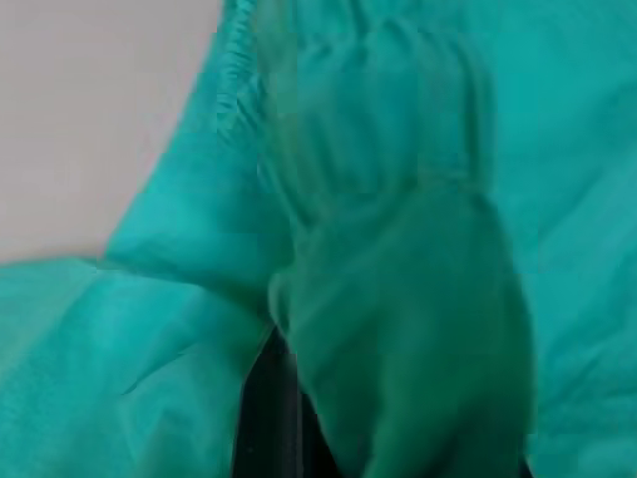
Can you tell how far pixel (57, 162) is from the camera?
approx. 19.1 centimetres
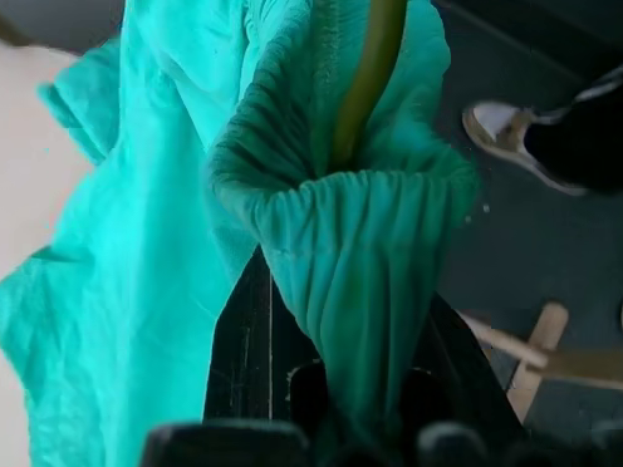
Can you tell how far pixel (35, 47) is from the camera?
approx. 37.0 centimetres
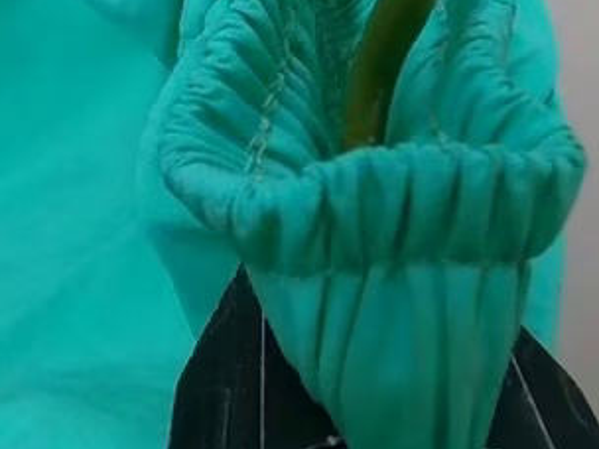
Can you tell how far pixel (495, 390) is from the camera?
approx. 6.3 centimetres
